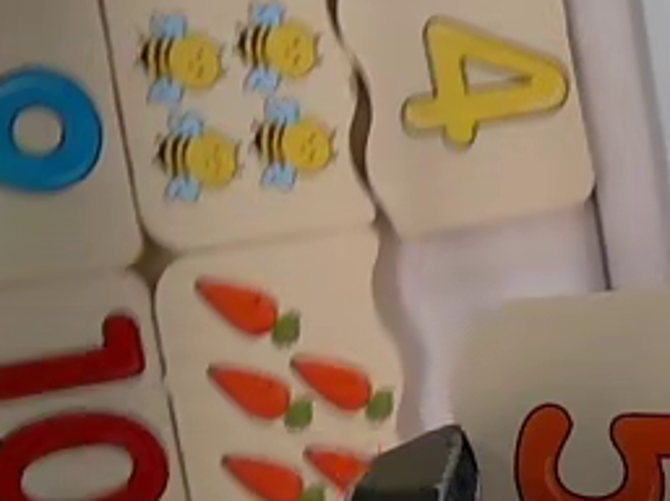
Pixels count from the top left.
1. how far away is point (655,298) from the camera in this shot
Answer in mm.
97
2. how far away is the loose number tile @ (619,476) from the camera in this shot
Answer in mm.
91
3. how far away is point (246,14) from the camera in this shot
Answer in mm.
130
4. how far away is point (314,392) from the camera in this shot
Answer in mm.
128
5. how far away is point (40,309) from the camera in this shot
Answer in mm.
129
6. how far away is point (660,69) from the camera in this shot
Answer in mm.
130
